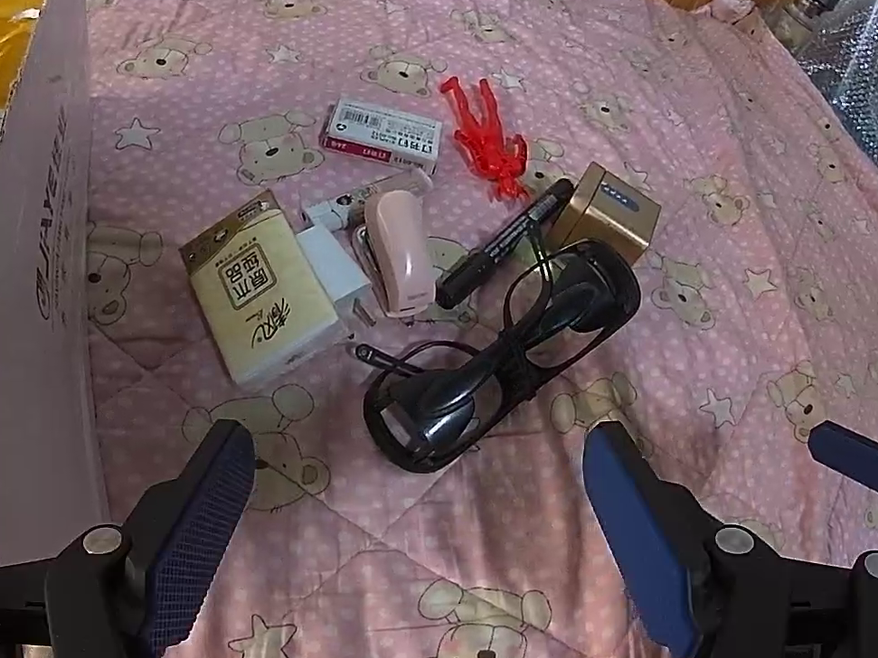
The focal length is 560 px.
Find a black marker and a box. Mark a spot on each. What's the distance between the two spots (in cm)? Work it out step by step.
Black marker: pixel (480, 266), depth ≈ 29.6 cm
Box: pixel (370, 131), depth ≈ 32.6 cm
Gap across the image ≈ 10.3 cm
Depth gap = 32.6 - 29.6 = 3.0 cm
Distance = √(gap across the image² + depth gap²) = √(10.3² + 3.0²) = 10.7 cm
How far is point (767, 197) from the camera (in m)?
0.442
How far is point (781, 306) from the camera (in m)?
0.345
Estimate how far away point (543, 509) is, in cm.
23.6
